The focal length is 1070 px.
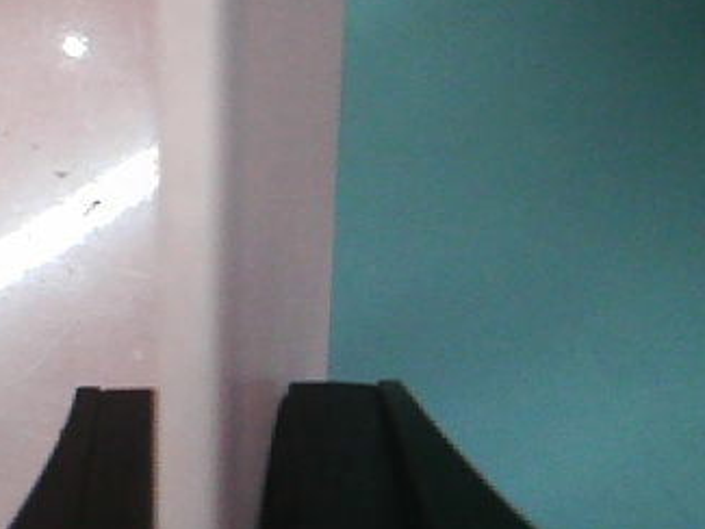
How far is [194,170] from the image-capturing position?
0.09m

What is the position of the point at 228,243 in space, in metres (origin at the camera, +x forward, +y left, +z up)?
(0.092, 0.011, 0.002)

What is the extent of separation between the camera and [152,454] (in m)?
0.09

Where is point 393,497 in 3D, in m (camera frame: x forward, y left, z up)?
(0.097, -0.003, -0.020)

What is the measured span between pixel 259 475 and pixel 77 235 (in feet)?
0.34

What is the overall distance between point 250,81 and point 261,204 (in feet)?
0.05

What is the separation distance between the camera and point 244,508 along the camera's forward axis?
0.297ft

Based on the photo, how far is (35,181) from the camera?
0.617 feet

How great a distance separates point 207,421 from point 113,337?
0.11 m

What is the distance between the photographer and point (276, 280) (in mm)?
120

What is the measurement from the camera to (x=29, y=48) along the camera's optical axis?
0.19 metres

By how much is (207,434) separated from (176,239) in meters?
0.02

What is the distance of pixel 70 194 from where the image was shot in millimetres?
188

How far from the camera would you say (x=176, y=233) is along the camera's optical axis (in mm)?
86

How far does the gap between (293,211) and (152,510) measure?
0.06m

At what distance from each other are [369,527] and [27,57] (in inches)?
4.97

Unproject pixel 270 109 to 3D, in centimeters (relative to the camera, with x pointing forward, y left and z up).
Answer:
(11.3, 0.9, 1.6)

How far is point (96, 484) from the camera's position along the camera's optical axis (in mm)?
93
